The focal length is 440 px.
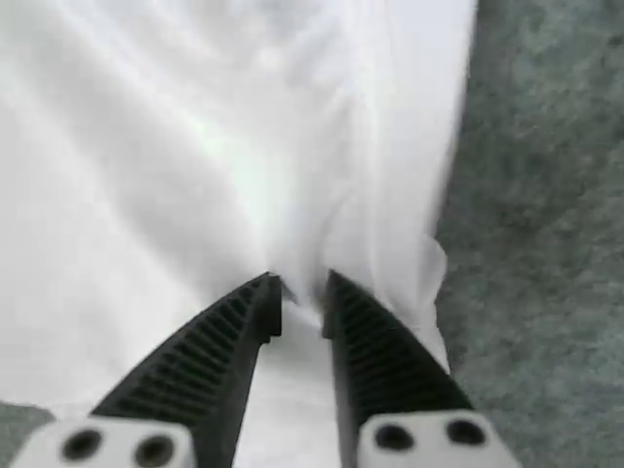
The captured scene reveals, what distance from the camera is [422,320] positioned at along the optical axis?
0.130 metres

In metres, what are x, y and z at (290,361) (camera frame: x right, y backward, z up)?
(-0.005, -0.140, -0.042)

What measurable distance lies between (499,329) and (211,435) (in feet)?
0.304

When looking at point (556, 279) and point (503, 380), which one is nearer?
point (556, 279)

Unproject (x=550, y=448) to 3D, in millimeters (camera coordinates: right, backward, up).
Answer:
(89, -161, -80)

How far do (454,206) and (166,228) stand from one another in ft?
0.255

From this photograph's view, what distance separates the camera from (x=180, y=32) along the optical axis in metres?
0.096

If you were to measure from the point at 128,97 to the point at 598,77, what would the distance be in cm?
10.5

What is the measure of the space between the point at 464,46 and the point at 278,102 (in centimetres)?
4.1

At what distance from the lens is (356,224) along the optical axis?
11.4cm

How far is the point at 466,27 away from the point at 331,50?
0.028m

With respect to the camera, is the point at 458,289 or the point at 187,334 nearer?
the point at 187,334

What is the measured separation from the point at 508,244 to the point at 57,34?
12.1cm

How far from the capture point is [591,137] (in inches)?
4.00

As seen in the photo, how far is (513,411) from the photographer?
152 mm

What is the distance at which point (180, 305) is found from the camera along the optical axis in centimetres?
13.7

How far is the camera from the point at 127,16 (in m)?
0.096

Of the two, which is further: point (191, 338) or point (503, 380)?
point (503, 380)

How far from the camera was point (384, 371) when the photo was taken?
0.301 feet

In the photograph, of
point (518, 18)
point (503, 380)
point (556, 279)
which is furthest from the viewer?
point (503, 380)

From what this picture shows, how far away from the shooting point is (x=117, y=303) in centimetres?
13.9

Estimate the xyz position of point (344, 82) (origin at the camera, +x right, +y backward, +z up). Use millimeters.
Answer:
(8, -97, 32)

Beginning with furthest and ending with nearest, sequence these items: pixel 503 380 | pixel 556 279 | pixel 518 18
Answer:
pixel 503 380
pixel 556 279
pixel 518 18
